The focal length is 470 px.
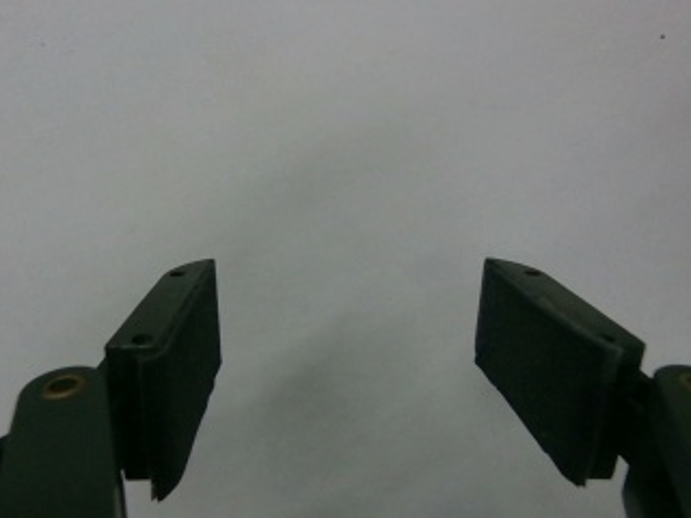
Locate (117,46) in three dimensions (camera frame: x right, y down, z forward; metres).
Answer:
(-0.103, -0.096, 0.203)

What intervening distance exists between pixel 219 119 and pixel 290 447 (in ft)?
0.41

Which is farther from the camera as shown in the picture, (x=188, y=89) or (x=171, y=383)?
(x=188, y=89)

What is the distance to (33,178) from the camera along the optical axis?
0.571ft

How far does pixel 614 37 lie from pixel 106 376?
0.21 m

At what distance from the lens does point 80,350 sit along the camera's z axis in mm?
143

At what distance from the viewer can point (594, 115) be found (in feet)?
0.55

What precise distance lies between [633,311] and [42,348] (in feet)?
0.59

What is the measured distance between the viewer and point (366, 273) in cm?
14.8

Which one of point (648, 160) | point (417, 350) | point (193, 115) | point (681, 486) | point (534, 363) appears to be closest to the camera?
point (681, 486)

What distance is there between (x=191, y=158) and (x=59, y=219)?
53mm

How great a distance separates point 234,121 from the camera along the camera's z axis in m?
0.18

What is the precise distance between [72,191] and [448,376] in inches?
5.87

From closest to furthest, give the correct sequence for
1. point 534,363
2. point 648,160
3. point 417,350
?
point 534,363 → point 417,350 → point 648,160

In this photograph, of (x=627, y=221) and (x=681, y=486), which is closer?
(x=681, y=486)

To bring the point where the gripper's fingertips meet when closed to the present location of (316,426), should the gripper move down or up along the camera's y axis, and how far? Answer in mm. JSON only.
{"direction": "down", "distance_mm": 39}

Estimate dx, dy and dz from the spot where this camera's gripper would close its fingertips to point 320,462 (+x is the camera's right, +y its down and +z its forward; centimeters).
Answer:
(-0.8, 4.7, 1.2)

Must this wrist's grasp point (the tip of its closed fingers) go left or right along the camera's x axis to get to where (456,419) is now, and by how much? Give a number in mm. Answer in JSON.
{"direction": "right", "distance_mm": 29}

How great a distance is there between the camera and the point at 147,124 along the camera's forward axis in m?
0.18

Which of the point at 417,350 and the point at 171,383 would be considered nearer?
the point at 171,383

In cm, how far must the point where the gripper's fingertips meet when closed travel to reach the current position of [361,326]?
3.0

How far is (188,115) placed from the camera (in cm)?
18.2

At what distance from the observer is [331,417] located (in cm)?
13.0

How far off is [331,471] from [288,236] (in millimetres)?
73

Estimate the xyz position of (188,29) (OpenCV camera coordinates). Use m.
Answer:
(-0.070, -0.103, 0.205)

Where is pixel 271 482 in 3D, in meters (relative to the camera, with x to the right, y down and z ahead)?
(-0.020, 0.060, 0.124)

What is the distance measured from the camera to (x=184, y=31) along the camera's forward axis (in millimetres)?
204
